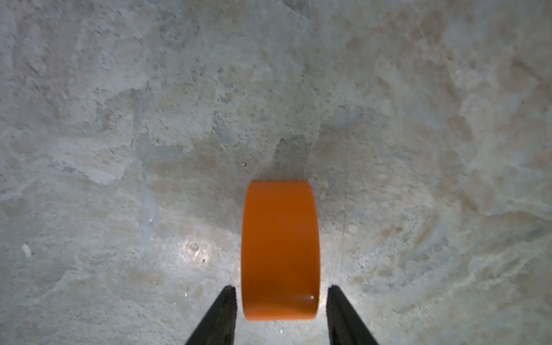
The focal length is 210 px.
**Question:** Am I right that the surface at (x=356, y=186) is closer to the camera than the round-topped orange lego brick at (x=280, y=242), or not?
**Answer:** No.

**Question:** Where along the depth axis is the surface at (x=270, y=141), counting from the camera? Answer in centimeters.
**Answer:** About 11.1 centimeters.

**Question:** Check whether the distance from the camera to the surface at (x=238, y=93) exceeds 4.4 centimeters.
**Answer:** Yes.

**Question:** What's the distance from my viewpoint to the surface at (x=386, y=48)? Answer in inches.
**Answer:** 4.0 inches from the camera.

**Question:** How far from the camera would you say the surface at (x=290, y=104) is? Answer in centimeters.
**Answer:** Approximately 10.7 centimeters.

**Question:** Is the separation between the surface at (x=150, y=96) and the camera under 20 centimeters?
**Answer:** Yes.

